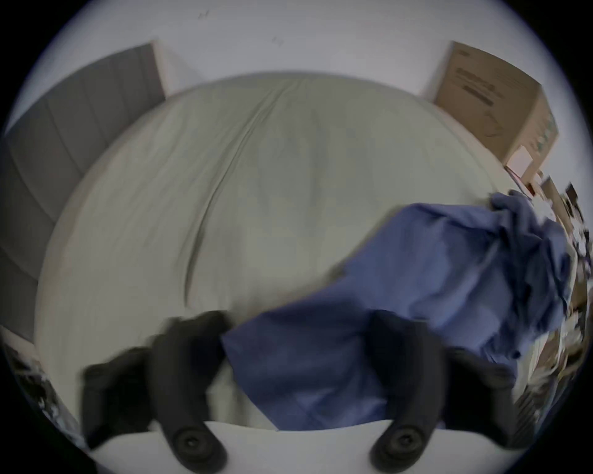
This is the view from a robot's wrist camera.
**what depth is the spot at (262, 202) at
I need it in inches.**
5.8 in.

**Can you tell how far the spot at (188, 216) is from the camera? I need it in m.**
0.142 m.

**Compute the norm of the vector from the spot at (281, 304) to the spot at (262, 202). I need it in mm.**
87 mm.

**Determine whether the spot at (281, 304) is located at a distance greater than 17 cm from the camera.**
No.

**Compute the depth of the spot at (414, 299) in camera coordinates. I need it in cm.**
12.8 cm.

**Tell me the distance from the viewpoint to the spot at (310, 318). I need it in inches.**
4.7 in.

